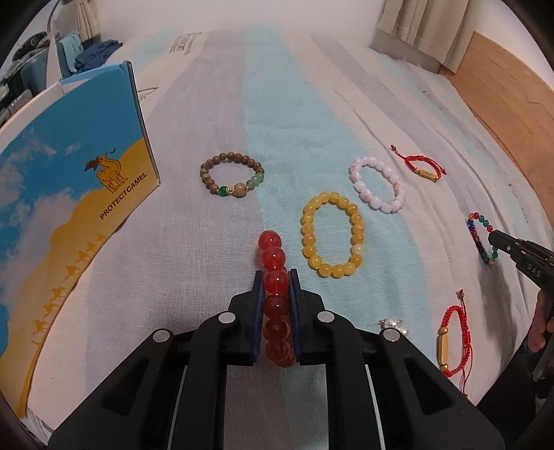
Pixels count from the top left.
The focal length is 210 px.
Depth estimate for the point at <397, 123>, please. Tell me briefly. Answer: The estimated depth of the point at <397, 123> from the camera is 34.0 centimeters.
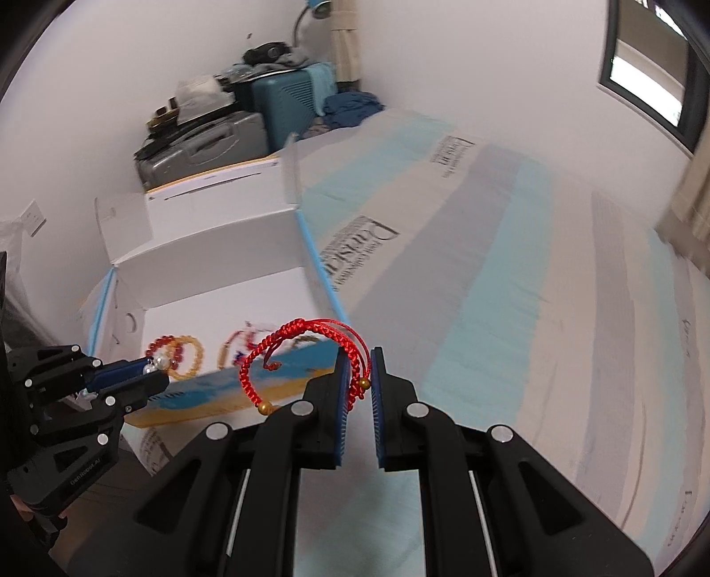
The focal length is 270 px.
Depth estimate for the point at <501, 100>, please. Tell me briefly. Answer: The estimated depth of the point at <501, 100> from the camera is 73.9 centimeters.
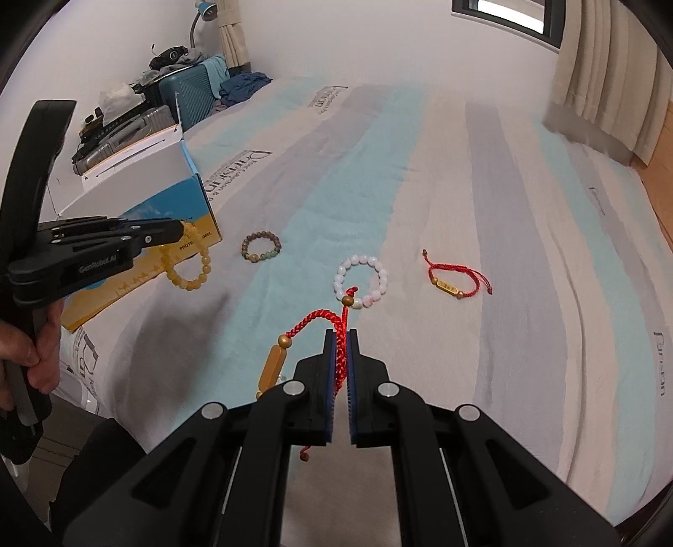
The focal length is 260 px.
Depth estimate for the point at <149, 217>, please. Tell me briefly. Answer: The estimated depth of the point at <149, 217> from the camera is 27.1 centimeters.
